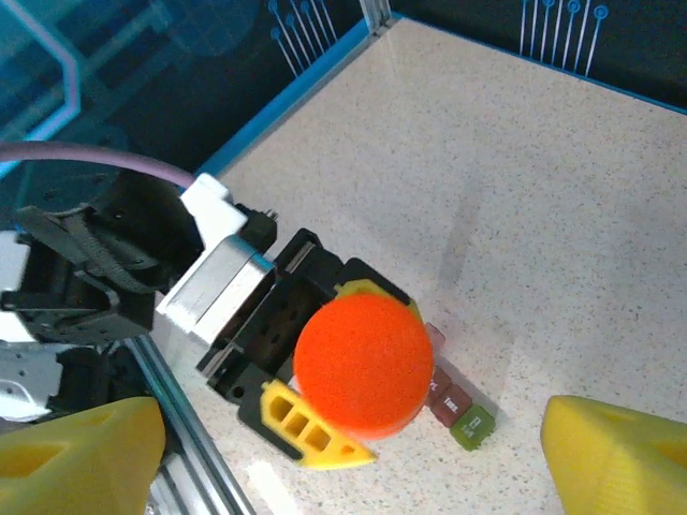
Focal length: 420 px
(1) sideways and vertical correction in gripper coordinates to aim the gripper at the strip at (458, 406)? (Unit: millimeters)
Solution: Move the gripper 113 mm right and 248 mm down.
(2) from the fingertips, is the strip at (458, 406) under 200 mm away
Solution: no
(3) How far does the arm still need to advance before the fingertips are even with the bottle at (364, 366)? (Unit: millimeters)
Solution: Roughly 47 mm ahead of the tips.
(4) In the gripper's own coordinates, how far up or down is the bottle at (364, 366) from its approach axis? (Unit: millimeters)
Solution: It's 25 mm down in the gripper's frame.
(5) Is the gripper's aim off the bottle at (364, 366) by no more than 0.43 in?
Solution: no
